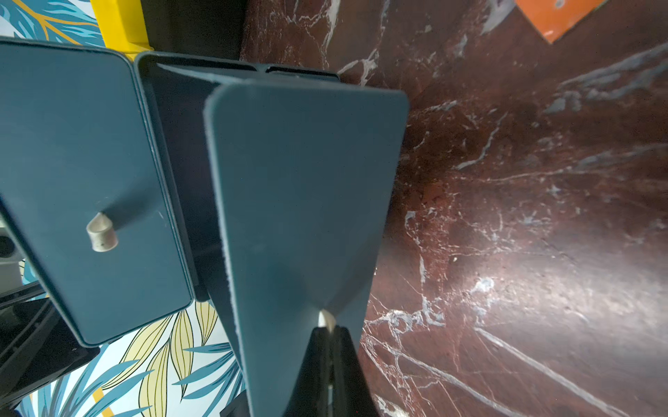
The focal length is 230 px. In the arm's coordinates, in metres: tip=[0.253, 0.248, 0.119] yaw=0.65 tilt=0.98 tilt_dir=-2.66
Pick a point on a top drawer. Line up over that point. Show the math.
Top drawer: pixel (90, 173)
Where the gripper would land: (469, 257)
Error right in the image ≈ -0.130 m
Error up in the image ≈ 0.050 m
Image right, in the arm's axes = (cos(yaw), sin(yaw)) = (cos(0.65), sin(0.65)) = (0.796, 0.605)
Image up, in the arm's axes = (-sin(yaw), cos(yaw)) = (-0.605, 0.796)
Move = error right × image right + error up × image up = -0.130 × (0.796, 0.605) + 0.050 × (-0.605, 0.796) = (-0.134, -0.039) m
Target = tip + move = (0.253, 0.248) + (-0.134, -0.039) = (0.119, 0.209) m
Length of the move = √((-0.134)² + (-0.039)²) = 0.140 m
Lined up to begin with (within 0.02 m)? 0.140 ≥ 0.02, so no
